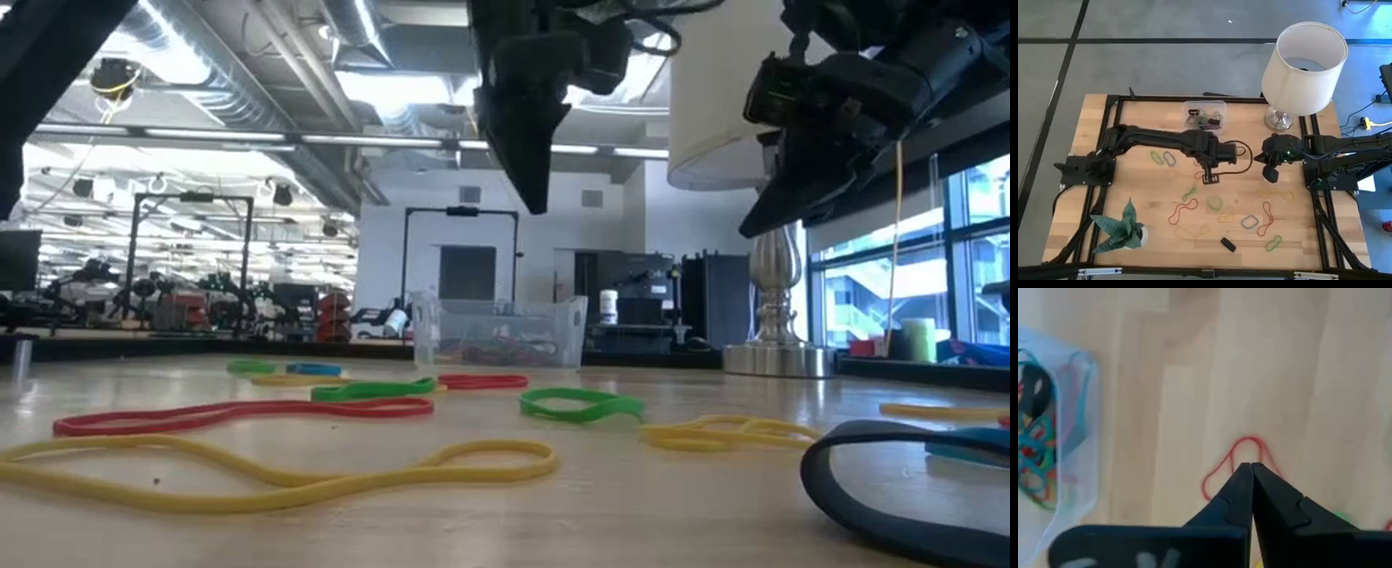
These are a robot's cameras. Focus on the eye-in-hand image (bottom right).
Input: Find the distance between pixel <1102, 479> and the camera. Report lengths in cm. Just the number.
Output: 27.8
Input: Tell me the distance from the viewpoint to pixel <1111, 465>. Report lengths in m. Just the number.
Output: 0.273
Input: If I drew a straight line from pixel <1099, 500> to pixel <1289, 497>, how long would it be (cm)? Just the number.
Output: 26.0
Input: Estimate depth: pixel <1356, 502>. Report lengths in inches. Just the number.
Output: 8.4
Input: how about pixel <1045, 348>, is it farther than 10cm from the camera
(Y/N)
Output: Y
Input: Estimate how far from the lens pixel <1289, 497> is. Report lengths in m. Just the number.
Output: 0.071
